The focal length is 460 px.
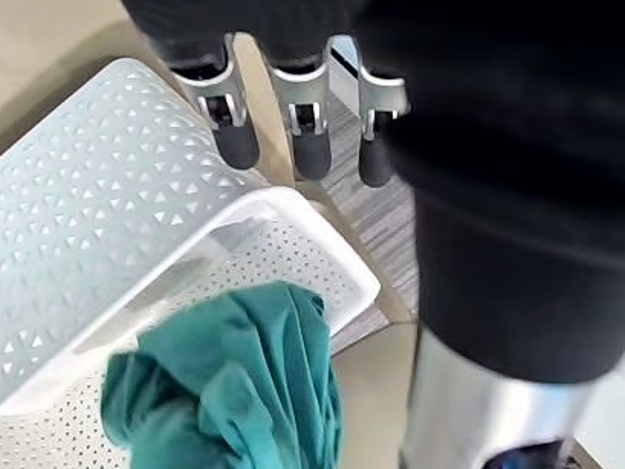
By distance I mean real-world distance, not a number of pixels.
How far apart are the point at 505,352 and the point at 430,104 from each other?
38mm

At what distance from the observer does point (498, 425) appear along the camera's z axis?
0.261 ft

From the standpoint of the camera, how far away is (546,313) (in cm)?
5.8

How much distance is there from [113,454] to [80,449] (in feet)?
0.103

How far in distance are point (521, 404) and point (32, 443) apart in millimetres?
482

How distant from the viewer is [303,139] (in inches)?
6.86

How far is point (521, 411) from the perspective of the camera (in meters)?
0.076

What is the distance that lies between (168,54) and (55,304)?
0.137 metres

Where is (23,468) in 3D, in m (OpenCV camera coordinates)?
(-0.248, 0.203, 0.418)

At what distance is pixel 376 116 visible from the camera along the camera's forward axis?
0.494 ft

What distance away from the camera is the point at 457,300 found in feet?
0.221

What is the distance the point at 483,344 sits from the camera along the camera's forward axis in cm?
6.9

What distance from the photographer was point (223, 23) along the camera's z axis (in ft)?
0.284

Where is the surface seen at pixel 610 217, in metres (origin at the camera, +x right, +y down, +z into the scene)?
(0.033, -0.002, 0.048)

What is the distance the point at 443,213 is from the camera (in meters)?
0.060

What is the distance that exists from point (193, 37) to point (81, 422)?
1.468ft

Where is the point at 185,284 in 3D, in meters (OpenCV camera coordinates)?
(-0.109, 0.044, 0.414)

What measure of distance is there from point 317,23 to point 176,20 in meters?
0.028
